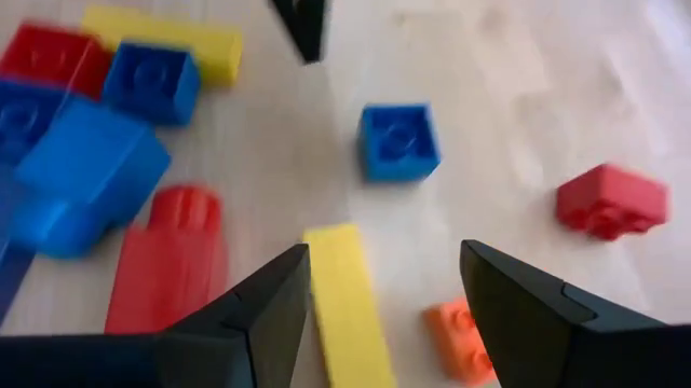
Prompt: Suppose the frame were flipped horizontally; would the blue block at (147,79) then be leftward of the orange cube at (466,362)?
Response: no

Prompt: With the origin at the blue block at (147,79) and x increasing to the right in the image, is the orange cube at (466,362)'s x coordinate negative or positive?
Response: positive

